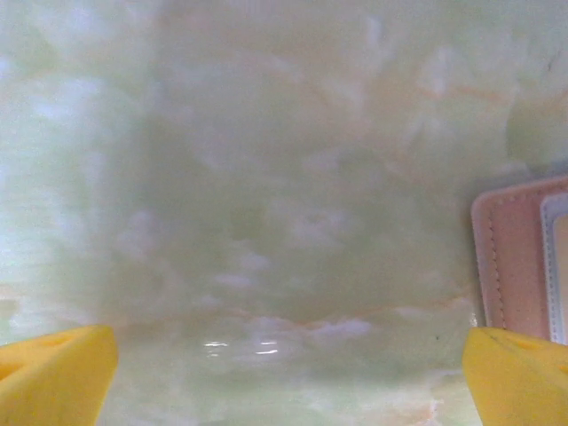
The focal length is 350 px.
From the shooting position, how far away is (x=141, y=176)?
3.77 inches

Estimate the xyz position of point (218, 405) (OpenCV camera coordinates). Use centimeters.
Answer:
(-2.0, 5.9, 10.6)

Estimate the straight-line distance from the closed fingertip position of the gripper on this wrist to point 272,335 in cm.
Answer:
1.1

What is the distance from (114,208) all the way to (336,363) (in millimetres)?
79

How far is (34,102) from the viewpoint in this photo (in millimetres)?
93

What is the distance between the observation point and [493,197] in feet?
0.32

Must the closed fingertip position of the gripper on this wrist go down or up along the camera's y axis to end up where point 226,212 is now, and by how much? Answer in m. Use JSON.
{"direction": "up", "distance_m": 0.030}

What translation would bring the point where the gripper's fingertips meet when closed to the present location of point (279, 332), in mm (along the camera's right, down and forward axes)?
(-3, 5, 7)

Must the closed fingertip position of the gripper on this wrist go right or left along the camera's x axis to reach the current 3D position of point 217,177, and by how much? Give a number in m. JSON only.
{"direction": "left", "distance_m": 0.019}

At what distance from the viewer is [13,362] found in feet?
0.23

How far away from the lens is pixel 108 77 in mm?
92

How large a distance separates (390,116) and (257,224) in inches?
1.83

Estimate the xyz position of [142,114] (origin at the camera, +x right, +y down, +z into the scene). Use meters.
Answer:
(-0.038, -0.027, 0.094)

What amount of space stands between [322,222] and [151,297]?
5.4cm

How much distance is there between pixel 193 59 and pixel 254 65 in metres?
0.02

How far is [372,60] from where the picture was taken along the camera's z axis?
9.1cm

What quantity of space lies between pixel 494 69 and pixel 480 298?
0.06m

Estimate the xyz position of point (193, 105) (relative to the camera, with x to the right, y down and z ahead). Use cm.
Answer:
(-2.4, -2.9, 9.3)

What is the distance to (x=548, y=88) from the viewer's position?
9.2 cm

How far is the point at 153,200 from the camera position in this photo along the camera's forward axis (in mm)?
97

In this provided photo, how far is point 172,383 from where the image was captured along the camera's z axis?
0.343 ft
